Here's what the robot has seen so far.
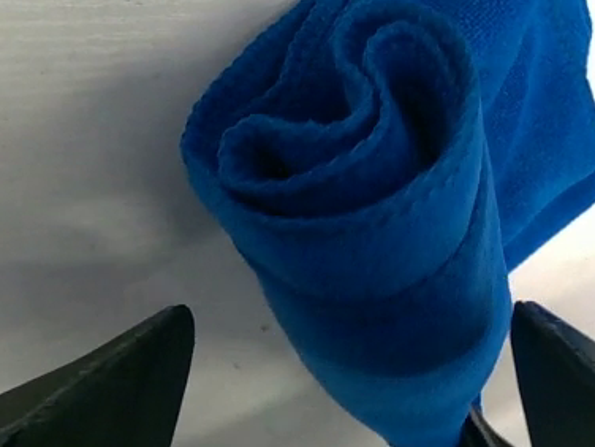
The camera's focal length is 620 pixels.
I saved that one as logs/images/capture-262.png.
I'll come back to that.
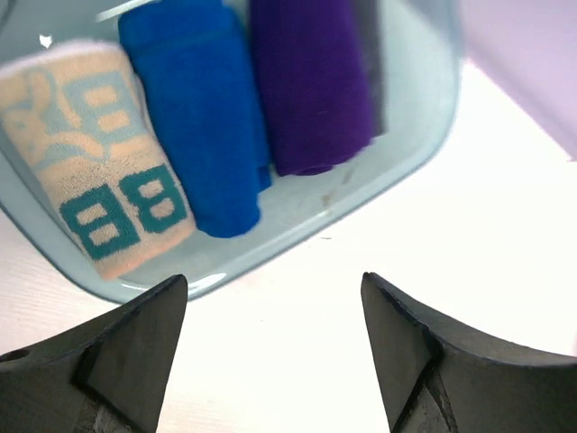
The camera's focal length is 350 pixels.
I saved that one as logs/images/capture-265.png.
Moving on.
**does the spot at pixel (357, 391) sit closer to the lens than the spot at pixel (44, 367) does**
nope

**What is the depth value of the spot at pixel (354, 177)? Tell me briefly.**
37.4 centimeters, roughly.

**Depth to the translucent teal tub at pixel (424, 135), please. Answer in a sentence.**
That's 40.2 centimeters.

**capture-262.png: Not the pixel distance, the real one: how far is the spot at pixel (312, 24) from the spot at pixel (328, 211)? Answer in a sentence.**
It comes to 5.6 centimeters.

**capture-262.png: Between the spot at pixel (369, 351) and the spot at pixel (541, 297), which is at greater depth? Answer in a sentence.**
That would be the spot at pixel (541, 297).

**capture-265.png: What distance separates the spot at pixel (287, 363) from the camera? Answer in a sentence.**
I'd say 37.7 centimeters.

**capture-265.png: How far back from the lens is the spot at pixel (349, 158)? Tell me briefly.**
30.2 centimeters or so.

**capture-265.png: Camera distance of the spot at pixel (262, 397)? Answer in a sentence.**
Its depth is about 37.1 centimeters.

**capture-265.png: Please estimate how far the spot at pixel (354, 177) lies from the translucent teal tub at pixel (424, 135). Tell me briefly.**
About 10.3 centimeters.

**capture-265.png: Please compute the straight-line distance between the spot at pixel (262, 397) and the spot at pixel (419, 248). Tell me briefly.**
Best guess: 24.9 centimeters.

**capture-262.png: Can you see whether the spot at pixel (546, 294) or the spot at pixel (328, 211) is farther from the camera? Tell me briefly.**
Looks like the spot at pixel (546, 294).

